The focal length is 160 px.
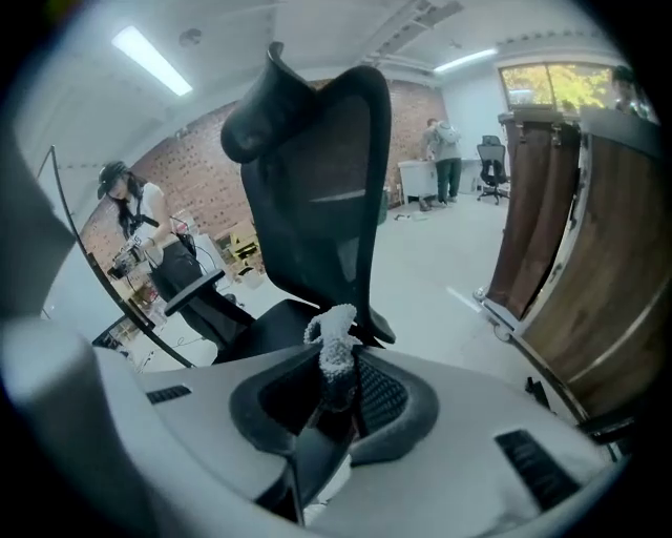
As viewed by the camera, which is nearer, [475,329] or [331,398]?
[331,398]

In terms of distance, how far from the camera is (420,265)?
52.67 inches

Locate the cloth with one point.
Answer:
[334, 339]

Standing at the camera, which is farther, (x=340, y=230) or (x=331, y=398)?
(x=340, y=230)

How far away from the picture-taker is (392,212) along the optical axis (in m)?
2.647

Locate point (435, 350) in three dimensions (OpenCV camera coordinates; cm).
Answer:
(53.8, 45.5, 72.5)

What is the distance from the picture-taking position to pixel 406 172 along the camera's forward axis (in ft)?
8.370

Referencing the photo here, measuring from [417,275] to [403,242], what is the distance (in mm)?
615

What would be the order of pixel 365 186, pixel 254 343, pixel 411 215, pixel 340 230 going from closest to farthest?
pixel 365 186
pixel 340 230
pixel 254 343
pixel 411 215

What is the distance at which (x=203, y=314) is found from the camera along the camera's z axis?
88.6 centimetres

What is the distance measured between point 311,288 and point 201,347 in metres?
1.820

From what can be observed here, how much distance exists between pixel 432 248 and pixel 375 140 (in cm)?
162.4

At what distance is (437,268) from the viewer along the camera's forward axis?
4.070 feet

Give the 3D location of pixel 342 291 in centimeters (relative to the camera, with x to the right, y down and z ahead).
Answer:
(1.4, 5.5, 35.3)

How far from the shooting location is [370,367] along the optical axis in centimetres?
7.8

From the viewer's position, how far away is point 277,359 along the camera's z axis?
0.075m

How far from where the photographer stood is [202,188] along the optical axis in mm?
1748

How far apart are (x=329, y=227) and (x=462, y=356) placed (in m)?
0.937
